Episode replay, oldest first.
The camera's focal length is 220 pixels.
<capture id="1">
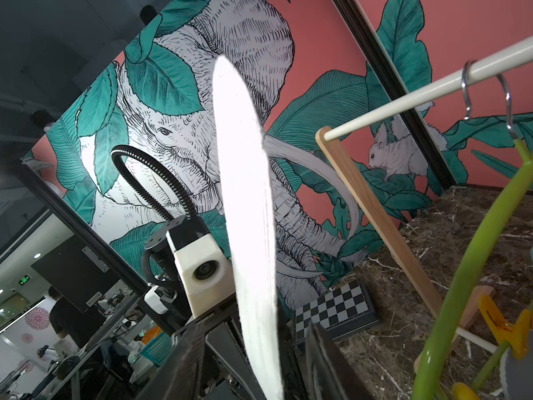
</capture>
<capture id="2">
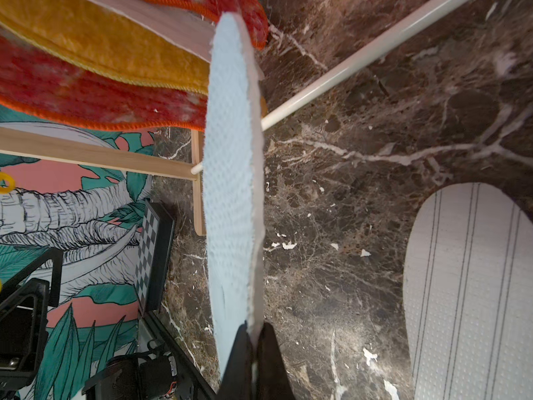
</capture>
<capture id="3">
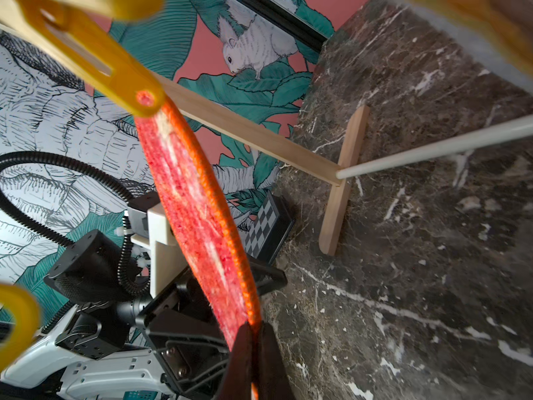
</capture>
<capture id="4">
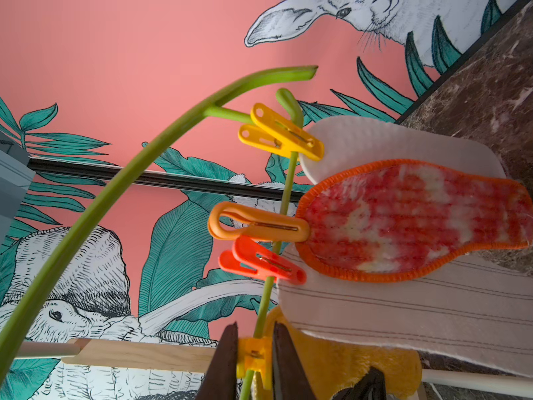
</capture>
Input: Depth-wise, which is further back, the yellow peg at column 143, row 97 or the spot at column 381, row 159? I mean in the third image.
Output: The spot at column 381, row 159.
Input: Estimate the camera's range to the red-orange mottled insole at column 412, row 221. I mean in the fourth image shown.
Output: 159 millimetres.
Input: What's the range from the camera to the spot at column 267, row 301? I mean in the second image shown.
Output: 282 millimetres.
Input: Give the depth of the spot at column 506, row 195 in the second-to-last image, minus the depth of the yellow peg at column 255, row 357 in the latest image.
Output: 74 millimetres.
